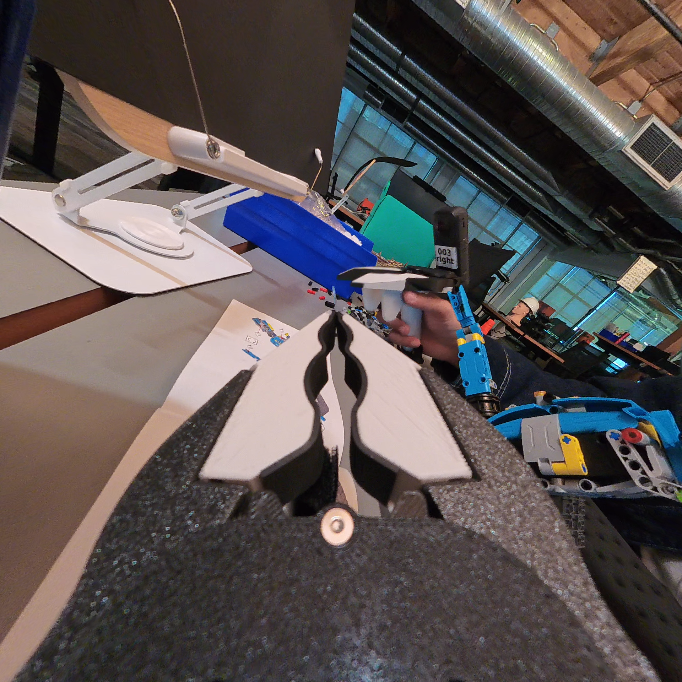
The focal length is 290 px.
Work out how far the surface at (584, 90) is from the camera's viewpoint. Round it.
271 cm.
Which lies at the greater depth: the surface at (342, 11) or the surface at (668, 440)?
The surface at (342, 11).
Let me check the distance from the surface at (668, 440) to the surface at (342, 11). Round it.
57 cm.
So which is further, the surface at (600, 506) or the surface at (555, 139)?
The surface at (555, 139).
Work out how far the surface at (76, 113) is from the surface at (10, 242). Round it.
390 cm.
